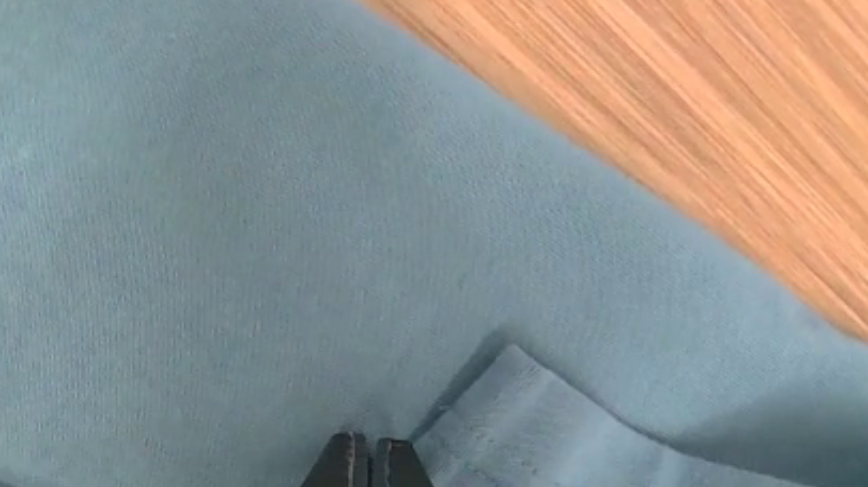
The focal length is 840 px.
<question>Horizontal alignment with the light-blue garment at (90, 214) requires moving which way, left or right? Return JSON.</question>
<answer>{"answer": "left"}</answer>
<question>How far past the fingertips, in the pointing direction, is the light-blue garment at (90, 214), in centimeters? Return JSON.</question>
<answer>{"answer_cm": 2.1}</answer>
